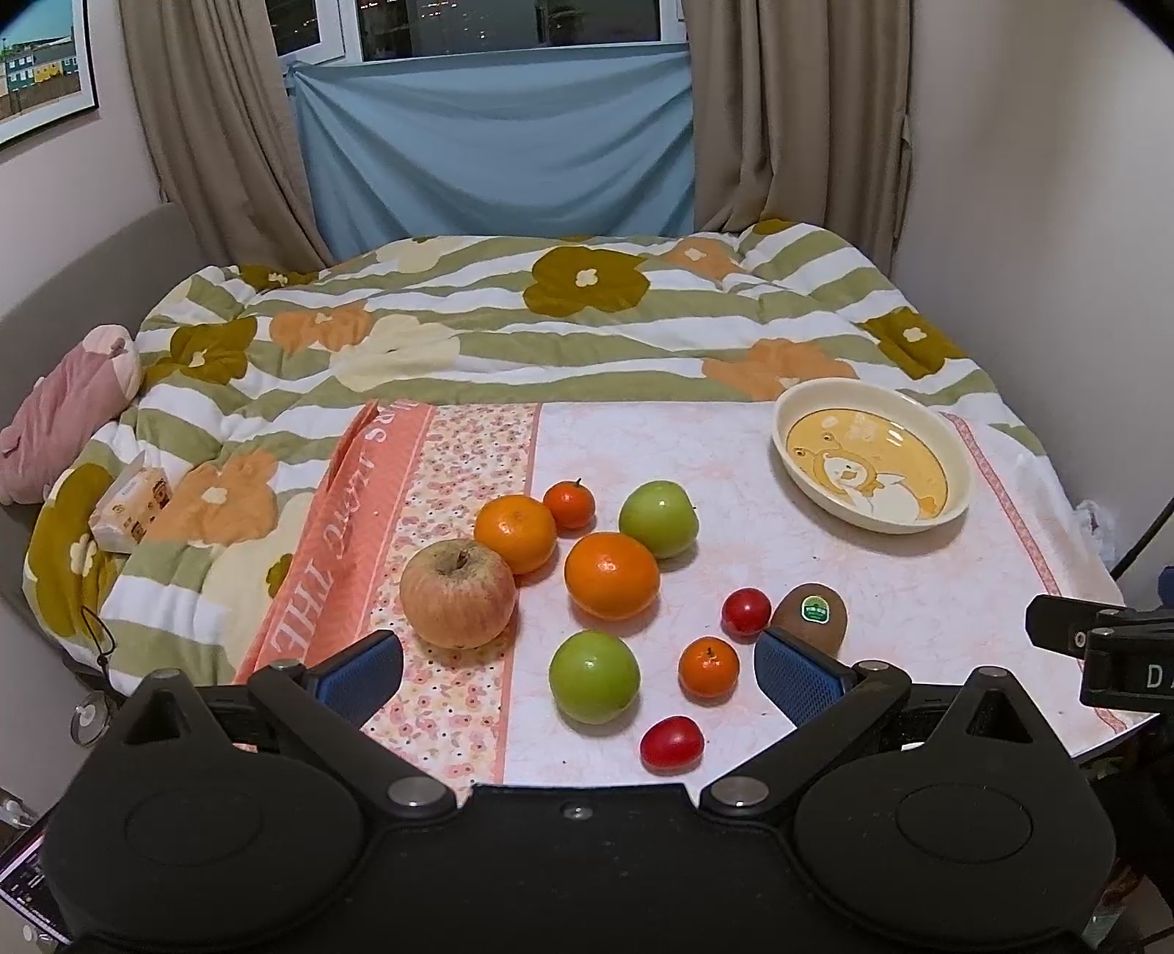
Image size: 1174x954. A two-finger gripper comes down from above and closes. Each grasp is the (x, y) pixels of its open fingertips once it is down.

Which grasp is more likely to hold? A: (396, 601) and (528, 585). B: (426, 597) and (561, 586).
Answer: A

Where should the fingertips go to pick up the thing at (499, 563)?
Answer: [[394, 623], [525, 575]]

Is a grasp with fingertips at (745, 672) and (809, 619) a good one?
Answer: No

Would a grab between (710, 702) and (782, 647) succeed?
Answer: No

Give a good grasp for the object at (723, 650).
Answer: [[661, 662], [751, 689]]

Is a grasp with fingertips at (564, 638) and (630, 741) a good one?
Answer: Yes

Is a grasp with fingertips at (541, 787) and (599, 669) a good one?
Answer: No

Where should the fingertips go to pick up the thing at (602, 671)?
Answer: [[534, 691], [656, 684]]

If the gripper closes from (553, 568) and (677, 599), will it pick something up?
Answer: Yes

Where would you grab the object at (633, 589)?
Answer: [[553, 588], [673, 588]]

